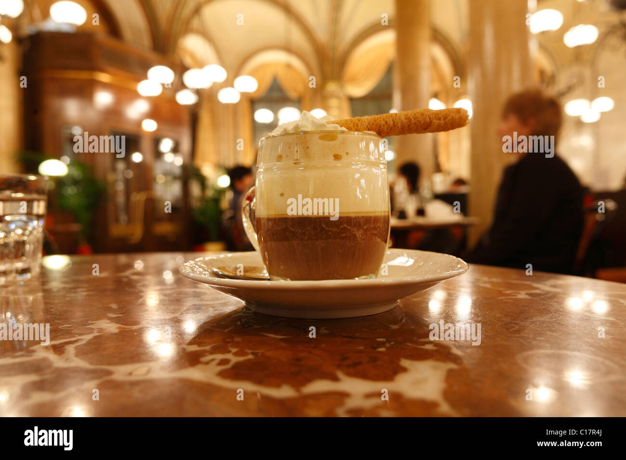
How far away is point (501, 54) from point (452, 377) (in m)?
4.37

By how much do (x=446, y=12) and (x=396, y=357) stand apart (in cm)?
1398

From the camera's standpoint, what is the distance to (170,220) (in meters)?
9.69

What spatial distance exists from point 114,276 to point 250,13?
43.9 ft

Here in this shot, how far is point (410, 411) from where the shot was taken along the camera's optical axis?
1.02 feet

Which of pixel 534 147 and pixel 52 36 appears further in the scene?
pixel 52 36

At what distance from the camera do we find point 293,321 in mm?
578

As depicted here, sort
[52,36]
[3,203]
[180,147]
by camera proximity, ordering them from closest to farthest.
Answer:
1. [3,203]
2. [52,36]
3. [180,147]

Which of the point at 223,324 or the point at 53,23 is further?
the point at 53,23

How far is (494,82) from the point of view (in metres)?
4.14

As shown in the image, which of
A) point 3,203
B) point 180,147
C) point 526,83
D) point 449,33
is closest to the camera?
point 3,203

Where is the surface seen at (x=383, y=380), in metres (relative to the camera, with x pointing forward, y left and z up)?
(0.37, -0.06, -0.12)

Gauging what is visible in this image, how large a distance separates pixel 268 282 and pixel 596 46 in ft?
43.9

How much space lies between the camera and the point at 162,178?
9.42 metres

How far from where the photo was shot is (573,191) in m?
2.21

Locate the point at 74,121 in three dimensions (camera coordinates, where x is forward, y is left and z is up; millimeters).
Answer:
(7695, 3968, 1818)

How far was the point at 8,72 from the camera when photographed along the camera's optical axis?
7207 millimetres

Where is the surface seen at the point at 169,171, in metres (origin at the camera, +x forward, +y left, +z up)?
(9.66, 3.01, 1.22)

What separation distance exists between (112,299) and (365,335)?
45cm

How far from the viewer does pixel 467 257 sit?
2678 millimetres

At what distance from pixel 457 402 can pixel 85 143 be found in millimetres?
8672

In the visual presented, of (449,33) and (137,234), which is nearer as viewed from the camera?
(137,234)

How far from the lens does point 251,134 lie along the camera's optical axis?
1471cm
